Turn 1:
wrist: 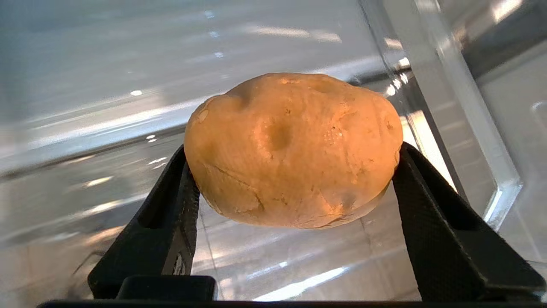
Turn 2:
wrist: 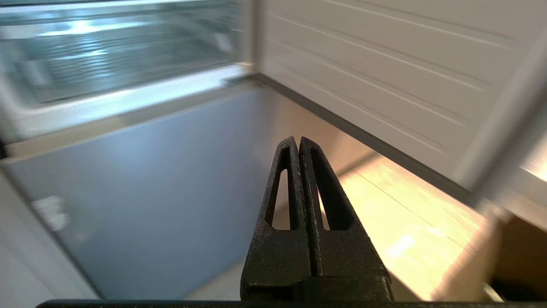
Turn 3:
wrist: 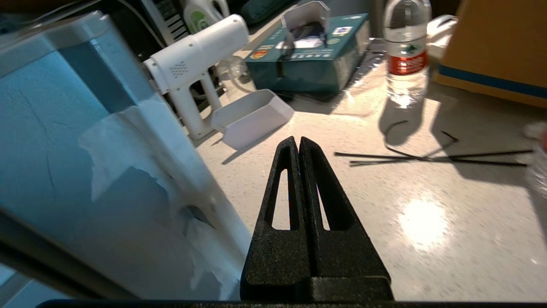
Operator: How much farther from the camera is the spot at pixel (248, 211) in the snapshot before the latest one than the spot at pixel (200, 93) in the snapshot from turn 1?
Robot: 31.8 in
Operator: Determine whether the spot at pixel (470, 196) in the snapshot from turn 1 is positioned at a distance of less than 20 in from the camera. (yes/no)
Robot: yes
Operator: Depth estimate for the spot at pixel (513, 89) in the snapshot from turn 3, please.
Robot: around 15.4 in
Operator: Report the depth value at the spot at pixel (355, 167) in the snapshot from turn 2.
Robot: around 63.0 in
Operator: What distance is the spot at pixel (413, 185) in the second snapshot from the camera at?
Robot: around 59.5 in
